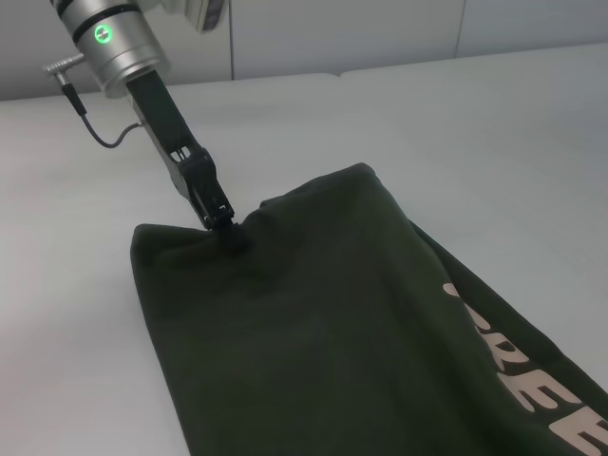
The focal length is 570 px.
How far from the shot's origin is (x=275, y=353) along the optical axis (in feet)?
1.332

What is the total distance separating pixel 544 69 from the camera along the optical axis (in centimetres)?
94.5

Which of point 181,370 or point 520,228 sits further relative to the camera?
point 520,228

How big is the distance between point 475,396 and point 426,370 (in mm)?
38

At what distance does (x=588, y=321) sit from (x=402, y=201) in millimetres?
208

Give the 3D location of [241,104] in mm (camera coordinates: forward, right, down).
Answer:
(782, -92, -169)

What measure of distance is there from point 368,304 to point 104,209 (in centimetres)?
27.6

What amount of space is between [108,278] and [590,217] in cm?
45.6

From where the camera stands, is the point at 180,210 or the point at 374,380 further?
the point at 180,210

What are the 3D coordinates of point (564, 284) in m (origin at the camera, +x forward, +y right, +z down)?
(0.485, 0.213, 0.046)

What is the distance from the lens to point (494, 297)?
46.9cm

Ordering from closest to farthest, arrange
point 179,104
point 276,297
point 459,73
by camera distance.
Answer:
point 276,297, point 179,104, point 459,73

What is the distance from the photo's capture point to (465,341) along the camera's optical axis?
407 mm

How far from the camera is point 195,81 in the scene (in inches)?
33.78

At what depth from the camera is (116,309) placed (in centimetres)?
44.2

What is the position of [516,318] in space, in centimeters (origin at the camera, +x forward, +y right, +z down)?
(44.9, 16.0, 6.9)

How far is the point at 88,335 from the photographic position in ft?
1.372

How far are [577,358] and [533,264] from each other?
0.362 ft

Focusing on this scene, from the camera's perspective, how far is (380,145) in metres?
0.693

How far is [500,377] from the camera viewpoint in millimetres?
391

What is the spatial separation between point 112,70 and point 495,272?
343 mm

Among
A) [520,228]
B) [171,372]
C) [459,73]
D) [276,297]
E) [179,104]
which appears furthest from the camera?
[459,73]

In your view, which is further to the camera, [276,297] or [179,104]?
[179,104]
